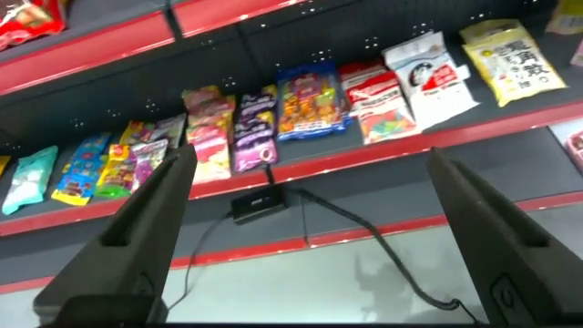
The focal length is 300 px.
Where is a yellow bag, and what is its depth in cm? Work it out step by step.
Pixel: (519, 74)
Edge pixels: (483, 77), (535, 45)
Span in the image = sqrt((535 - 483)^2 + (77 - 45)^2) = 61 px
Actual span ≈ 14.0 cm
Depth = focal length * actual span / span in the image = 300 * 14.0 / 61 = 68.9 cm
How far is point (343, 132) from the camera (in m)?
0.711
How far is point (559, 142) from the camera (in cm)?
97.4
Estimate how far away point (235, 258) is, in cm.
109.2
